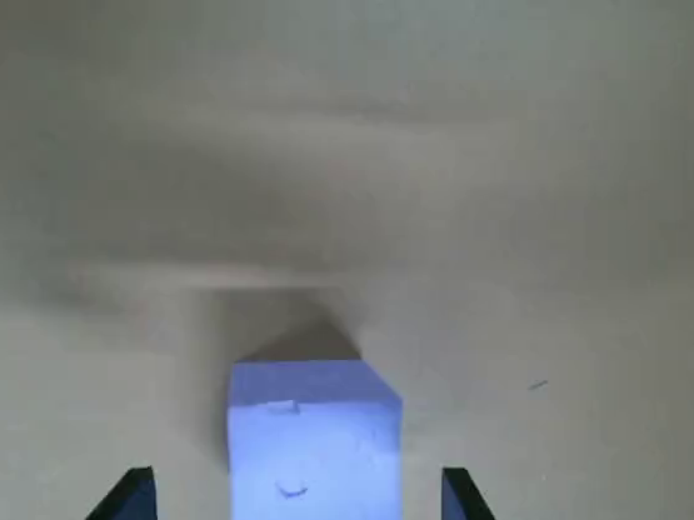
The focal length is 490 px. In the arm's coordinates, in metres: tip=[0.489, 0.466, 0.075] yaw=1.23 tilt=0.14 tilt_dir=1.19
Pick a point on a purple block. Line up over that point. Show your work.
Purple block: at (311, 463)
Spot straight below the gripper: (301, 466)
Offset right in the image: about 0.004 m
Offset up in the image: about 0.001 m
Image right, in the arm's axes = (cos(yaw), sin(yaw)) = (cos(1.23), sin(1.23)) = (0.334, 0.942)
Image up, in the arm's axes = (-sin(yaw), cos(yaw)) = (-0.942, 0.334)
Move = offset right * image right + offset up * image up = 0.004 * (0.334, 0.942) + 0.001 * (-0.942, 0.334) = (0.000, 0.004) m
New position = tip + move = (0.489, 0.466) + (0.000, 0.004) = (0.489, 0.470) m
Length of the move = sqrt(0.000^2 + 0.004^2) = 0.004 m
Lined up already (within 0.02 m)? 0.004 < 0.02, so yes
